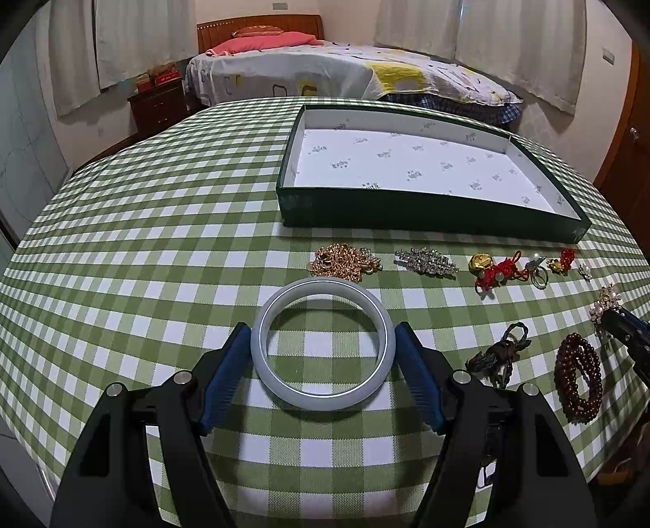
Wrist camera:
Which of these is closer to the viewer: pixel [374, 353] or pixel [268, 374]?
Pixel [268, 374]

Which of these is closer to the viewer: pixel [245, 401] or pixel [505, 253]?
Pixel [245, 401]

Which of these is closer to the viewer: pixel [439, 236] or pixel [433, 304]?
Pixel [433, 304]

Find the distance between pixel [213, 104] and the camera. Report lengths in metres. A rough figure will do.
1.31 m

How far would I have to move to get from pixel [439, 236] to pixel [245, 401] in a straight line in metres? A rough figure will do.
0.17 m

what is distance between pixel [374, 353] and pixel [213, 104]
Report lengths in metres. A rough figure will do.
1.77 m

